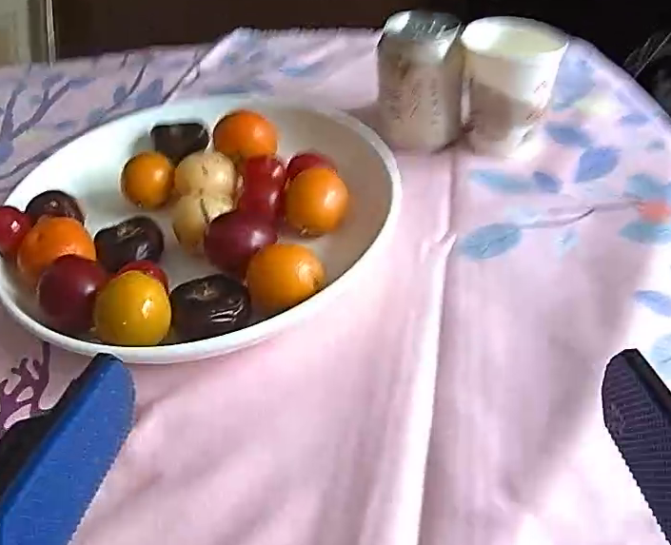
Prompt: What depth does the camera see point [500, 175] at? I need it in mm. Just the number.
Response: 390

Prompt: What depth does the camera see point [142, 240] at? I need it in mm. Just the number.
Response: 323

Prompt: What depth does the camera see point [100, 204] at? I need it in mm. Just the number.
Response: 386

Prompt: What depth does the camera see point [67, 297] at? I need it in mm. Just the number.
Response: 267

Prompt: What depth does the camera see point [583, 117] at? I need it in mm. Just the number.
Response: 429

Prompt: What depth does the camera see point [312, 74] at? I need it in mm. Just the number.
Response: 534

